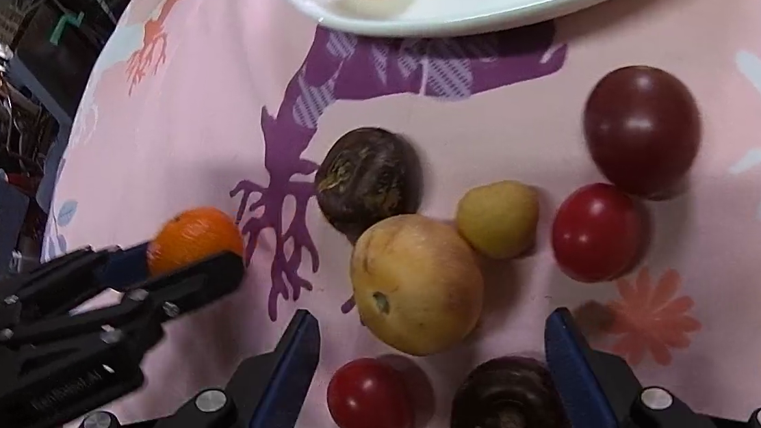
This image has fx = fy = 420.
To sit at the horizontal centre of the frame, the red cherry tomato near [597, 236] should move left.
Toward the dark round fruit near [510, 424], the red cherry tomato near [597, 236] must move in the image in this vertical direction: down.
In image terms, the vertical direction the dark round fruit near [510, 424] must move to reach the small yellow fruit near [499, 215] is up.
